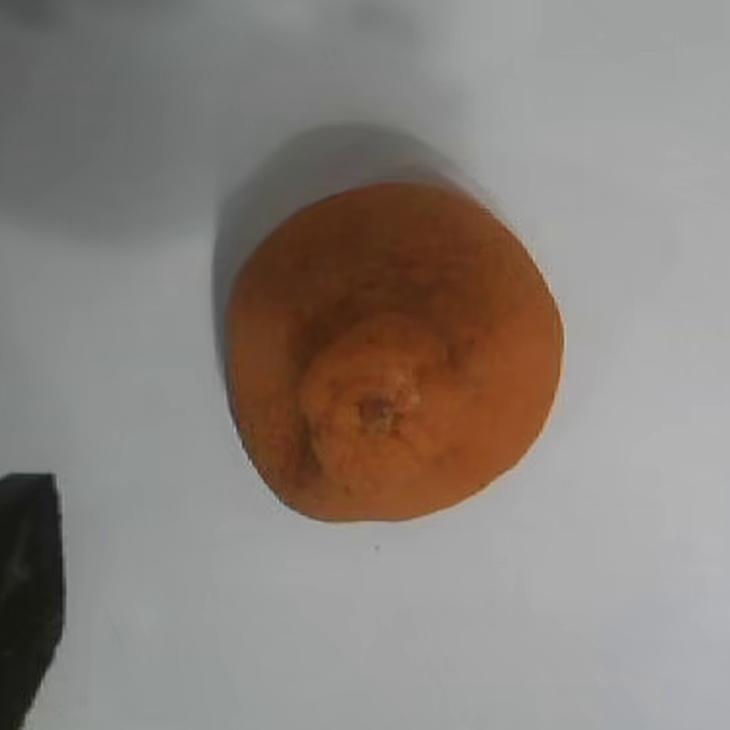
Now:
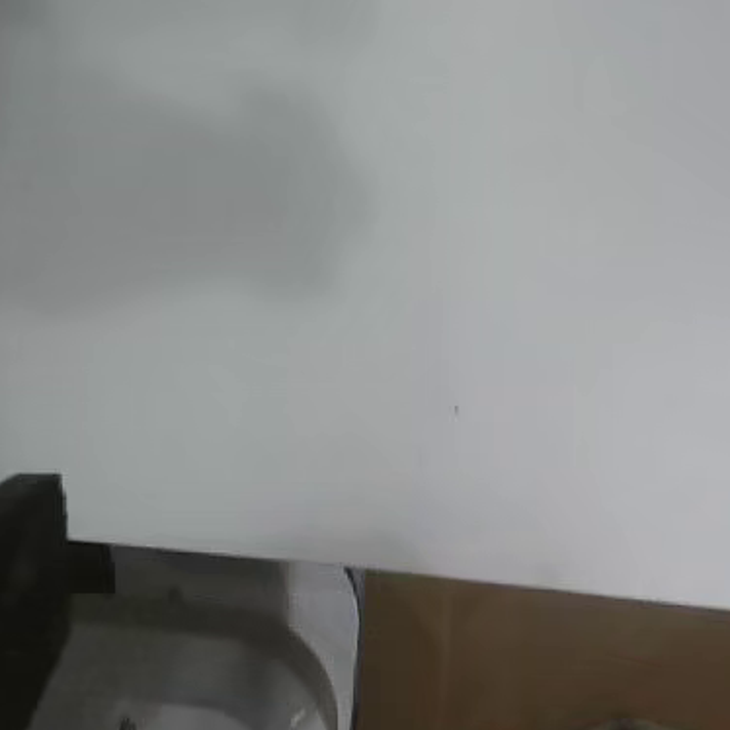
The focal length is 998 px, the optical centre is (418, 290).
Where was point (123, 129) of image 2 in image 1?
out of view
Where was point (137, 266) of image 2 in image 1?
out of view
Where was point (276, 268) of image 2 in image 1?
out of view
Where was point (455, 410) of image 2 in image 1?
out of view
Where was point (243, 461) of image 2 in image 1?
out of view
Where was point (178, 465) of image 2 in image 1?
out of view
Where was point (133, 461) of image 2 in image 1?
out of view
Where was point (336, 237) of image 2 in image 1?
out of view
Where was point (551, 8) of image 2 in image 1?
out of view
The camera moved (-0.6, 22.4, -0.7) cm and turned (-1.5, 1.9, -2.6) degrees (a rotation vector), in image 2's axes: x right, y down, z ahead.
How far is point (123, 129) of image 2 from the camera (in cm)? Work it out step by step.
Same point in image 1: out of view, so can't triangulate
Depth by eye ≈ 31.0 cm
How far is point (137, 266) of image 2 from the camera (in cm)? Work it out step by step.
Same point in image 1: out of view, so can't triangulate
Depth by eye ≈ 31.2 cm
